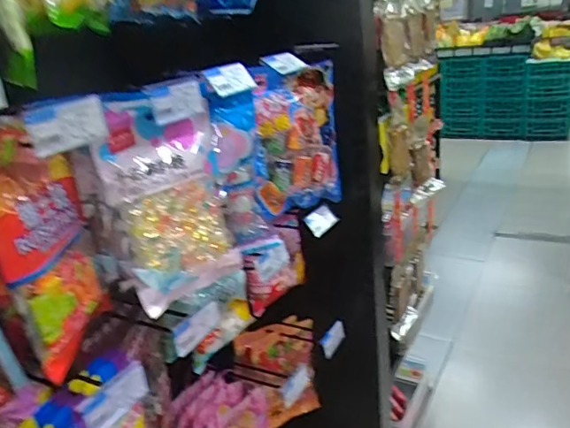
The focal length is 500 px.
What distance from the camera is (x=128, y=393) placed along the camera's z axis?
0.57m

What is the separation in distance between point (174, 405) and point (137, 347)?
432 millimetres

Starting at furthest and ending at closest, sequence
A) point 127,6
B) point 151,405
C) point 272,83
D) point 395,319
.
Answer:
point 395,319 → point 272,83 → point 151,405 → point 127,6

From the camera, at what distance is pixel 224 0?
3.016ft

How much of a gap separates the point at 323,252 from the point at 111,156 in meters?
0.59

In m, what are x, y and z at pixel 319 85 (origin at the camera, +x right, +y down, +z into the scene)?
(0.067, -0.252, 0.985)

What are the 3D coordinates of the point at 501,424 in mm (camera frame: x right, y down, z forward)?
(893, 872, 2081)

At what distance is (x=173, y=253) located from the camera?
0.65m

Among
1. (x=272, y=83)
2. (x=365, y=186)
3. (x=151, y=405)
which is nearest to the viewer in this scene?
(x=151, y=405)

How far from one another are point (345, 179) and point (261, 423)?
0.59 m

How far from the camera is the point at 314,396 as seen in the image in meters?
1.28

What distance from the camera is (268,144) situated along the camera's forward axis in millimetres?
946

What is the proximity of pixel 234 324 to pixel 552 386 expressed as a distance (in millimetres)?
1876

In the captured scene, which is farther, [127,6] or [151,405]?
[151,405]

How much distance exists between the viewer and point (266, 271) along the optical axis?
0.82m

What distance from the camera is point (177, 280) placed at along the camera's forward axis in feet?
2.15

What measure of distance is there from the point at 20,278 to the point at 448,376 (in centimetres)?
215.2

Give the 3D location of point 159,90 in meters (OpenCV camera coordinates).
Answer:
(-0.142, -0.140, 0.571)

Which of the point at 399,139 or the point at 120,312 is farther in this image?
the point at 399,139

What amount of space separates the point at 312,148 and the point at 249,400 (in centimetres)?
58.8

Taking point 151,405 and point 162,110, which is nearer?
point 162,110

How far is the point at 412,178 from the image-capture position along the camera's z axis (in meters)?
1.27

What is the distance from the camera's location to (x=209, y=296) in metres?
0.90
